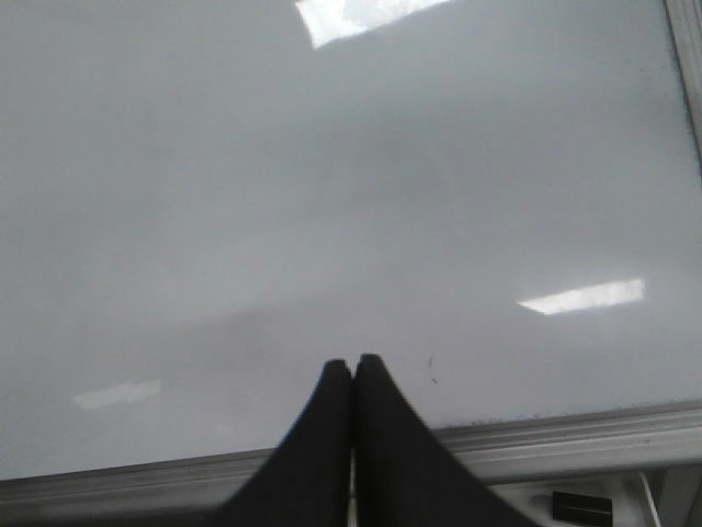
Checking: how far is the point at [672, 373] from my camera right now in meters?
around 0.177 m

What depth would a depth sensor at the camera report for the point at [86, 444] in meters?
around 0.230 m

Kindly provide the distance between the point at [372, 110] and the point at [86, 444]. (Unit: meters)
around 0.183 m

